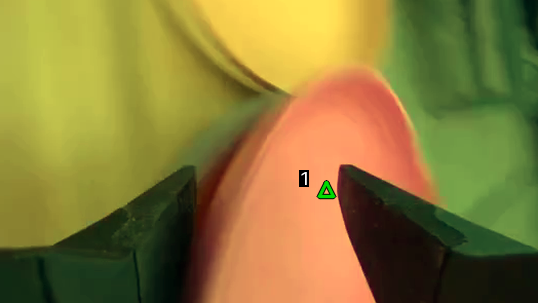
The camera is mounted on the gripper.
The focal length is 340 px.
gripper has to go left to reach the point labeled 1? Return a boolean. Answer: false
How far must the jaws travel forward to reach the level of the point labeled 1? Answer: Approximately 58 millimeters.
